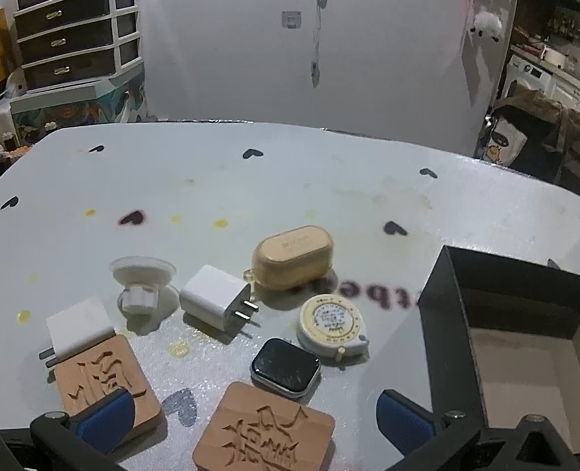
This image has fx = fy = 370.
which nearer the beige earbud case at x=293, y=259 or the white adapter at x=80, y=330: The white adapter
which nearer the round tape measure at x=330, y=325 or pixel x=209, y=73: The round tape measure at x=330, y=325
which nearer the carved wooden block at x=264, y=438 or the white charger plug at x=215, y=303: The carved wooden block
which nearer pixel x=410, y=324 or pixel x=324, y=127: Pixel x=410, y=324
